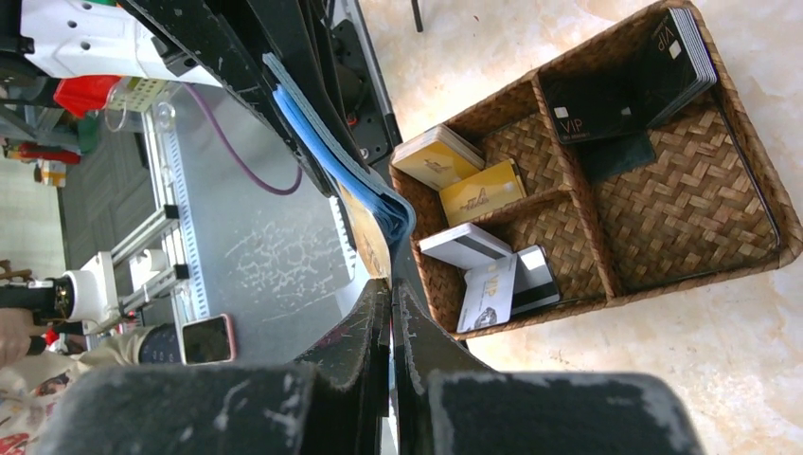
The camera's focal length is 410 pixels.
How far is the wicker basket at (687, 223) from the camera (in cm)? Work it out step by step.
Real span ~ 26.3 cm
Edge pixels: (421, 279), (748, 120)
Span in the image = sqrt((748 - 421)**2 + (279 - 120)**2) = 364 px
Distance = focal length * real span / span in the image = 410 * 26.3 / 364 = 29.6 cm
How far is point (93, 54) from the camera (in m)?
0.370
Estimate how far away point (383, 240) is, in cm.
14.5
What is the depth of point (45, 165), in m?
3.386
